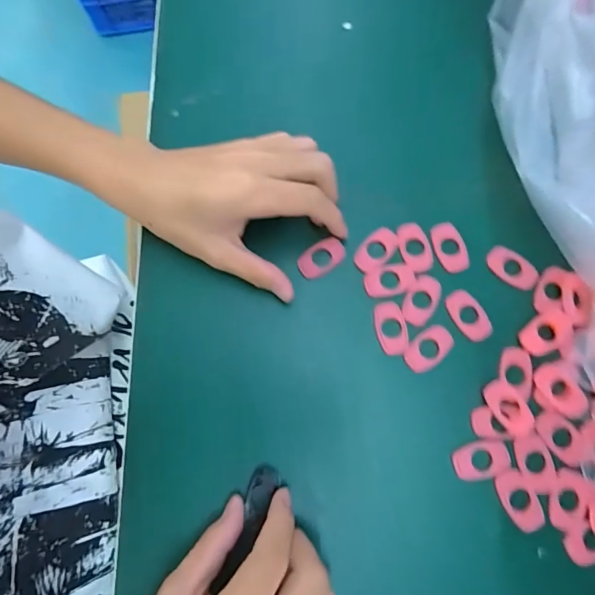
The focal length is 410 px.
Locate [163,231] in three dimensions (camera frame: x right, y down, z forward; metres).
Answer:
(-0.081, -0.039, 0.248)

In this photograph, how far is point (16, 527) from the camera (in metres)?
0.286

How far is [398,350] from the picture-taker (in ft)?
0.848

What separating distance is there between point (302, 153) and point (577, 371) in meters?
0.212

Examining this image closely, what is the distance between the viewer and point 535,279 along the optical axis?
26.7cm

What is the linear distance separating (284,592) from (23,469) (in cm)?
22.7

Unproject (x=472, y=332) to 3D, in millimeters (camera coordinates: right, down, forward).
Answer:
(110, 22, 260)

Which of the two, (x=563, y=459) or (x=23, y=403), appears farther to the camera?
(x=23, y=403)

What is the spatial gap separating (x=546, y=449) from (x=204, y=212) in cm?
24.3

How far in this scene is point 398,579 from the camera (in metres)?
0.275

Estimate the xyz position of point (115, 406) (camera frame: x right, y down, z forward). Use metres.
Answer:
(-0.168, 0.101, 0.383)

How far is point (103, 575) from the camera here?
1.046 ft

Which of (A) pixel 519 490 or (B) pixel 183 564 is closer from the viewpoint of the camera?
(B) pixel 183 564

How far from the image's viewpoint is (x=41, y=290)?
0.305 m

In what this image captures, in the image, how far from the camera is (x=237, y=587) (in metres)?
0.187

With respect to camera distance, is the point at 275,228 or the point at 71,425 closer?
the point at 275,228

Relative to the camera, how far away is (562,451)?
24.4 centimetres

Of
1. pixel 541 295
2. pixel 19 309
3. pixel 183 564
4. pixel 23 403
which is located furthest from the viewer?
pixel 23 403

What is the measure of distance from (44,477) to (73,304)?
5.27 inches

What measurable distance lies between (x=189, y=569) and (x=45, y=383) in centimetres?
21.3

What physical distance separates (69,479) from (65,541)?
4.4cm

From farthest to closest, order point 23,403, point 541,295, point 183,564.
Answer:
point 23,403, point 541,295, point 183,564

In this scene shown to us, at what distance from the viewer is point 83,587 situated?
307mm
